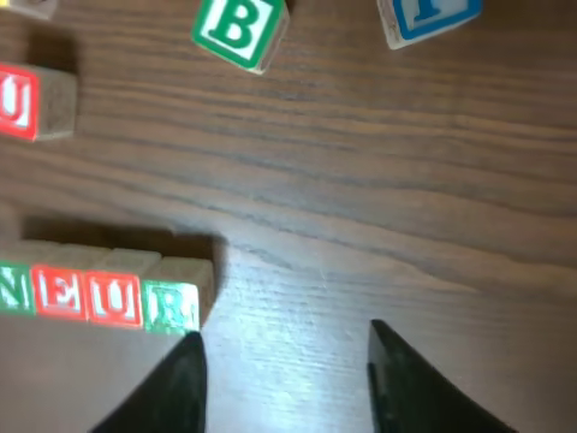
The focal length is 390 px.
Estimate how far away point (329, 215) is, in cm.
20.5
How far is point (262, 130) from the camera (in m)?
0.197
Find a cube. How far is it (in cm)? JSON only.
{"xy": [27, 94], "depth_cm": 17.5}
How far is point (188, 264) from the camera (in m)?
0.215
